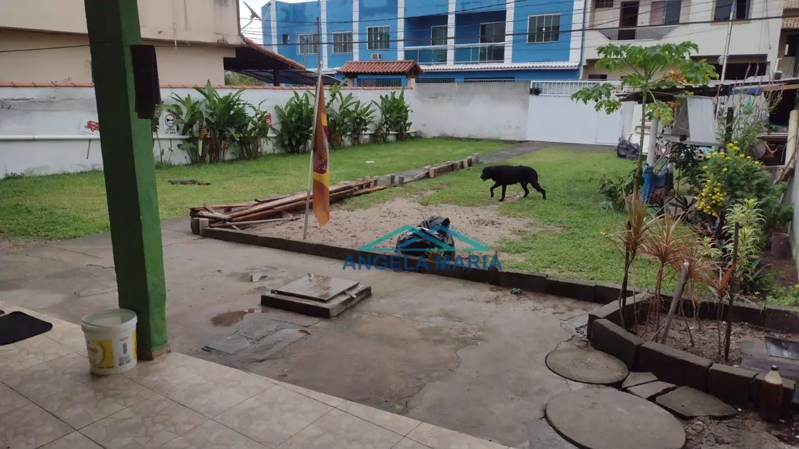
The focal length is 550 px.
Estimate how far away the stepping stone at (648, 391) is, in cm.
402.3
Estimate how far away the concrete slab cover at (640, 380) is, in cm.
418.0
